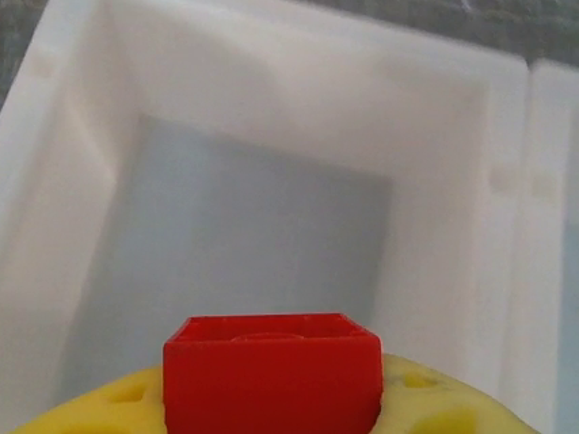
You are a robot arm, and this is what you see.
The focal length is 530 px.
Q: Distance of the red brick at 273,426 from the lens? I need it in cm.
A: 6.8 centimetres
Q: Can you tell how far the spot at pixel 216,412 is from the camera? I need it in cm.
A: 7.1 centimetres
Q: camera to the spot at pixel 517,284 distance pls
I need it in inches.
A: 4.8 inches
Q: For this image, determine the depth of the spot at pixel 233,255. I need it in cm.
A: 19.0 centimetres
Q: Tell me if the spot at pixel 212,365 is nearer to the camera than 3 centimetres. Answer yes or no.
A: no
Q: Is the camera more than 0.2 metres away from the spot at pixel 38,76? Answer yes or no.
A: no
